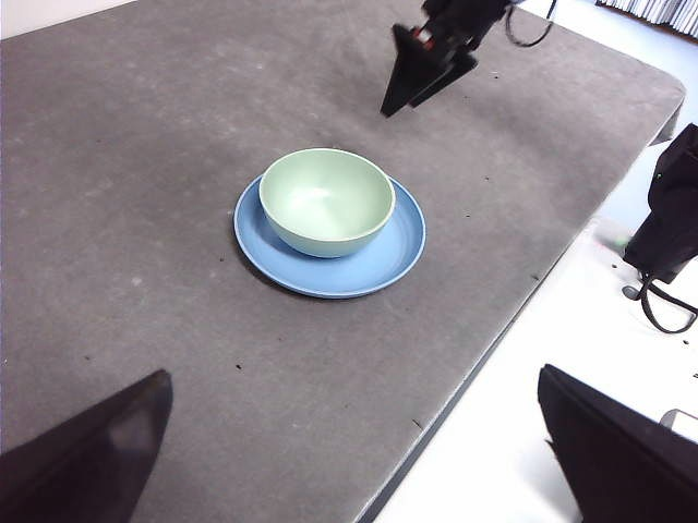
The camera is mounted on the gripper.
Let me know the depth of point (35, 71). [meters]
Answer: Around 0.676 m.
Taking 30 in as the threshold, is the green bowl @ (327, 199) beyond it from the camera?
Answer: no
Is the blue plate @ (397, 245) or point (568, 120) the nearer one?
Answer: The blue plate @ (397, 245) is the nearer one.
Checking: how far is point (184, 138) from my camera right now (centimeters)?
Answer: It's about 62.0 cm away.
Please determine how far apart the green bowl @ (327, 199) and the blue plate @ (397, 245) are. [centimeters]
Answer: Straight line: 9.9 cm.
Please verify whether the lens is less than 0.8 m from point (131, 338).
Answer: yes
